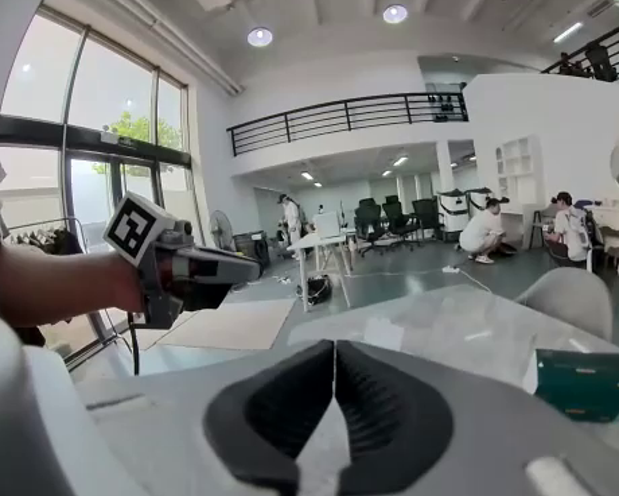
The surface at (501, 121) sits 2.50 m from the camera.
The surface at (267, 86) sits 4.51 m from the camera.
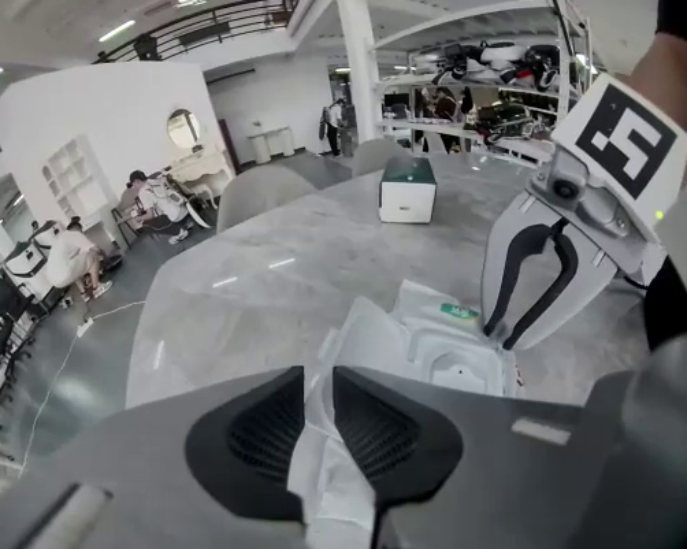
The surface at (325, 151) sits 5.35 m from the camera.
The surface at (485, 136) sits 1.11 m from the camera.
